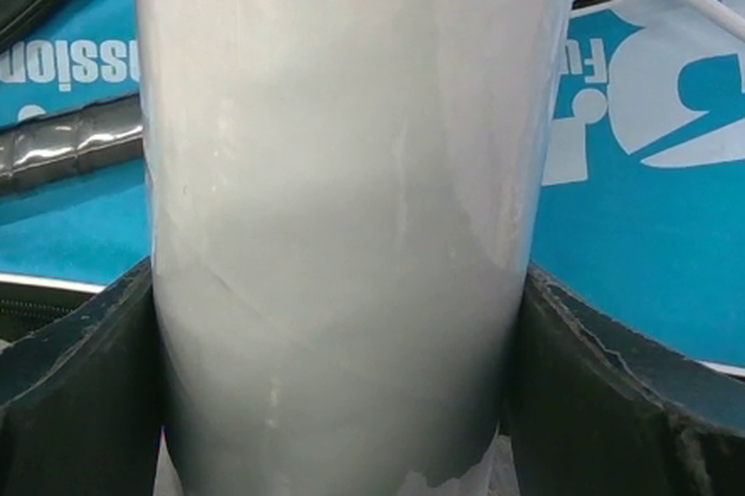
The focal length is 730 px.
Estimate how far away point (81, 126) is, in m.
0.246
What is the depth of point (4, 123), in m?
0.266
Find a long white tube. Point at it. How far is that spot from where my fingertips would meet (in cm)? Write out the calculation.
Where the fingertips would meet: at (338, 269), depth ≈ 15.0 cm
Long white tube: at (352, 84), depth ≈ 8.5 cm
Forward = object depth - fingertip depth = 8.5 - 15.0 = -6.5 cm
Right of the fingertips ≈ 0.2 cm
Down from the fingertips ≈ -2.9 cm
Straight-line distance = √(forward² + right² + down²) = √((-6.5)² + 0.2² + (-2.9)²) = 7.1 cm
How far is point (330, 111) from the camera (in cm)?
8.6
